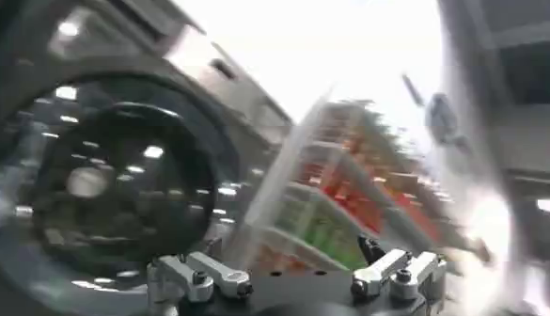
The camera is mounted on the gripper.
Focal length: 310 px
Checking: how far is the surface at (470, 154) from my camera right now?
4.37 meters

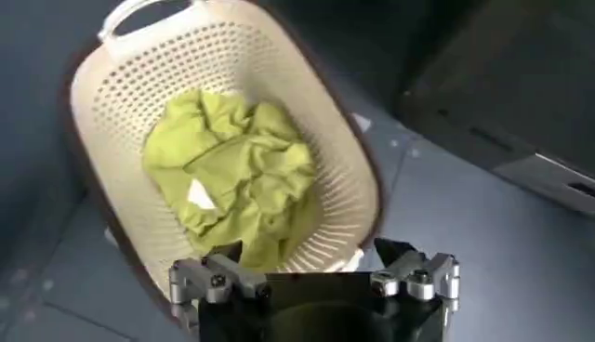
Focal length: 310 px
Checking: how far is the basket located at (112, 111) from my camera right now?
0.45 meters

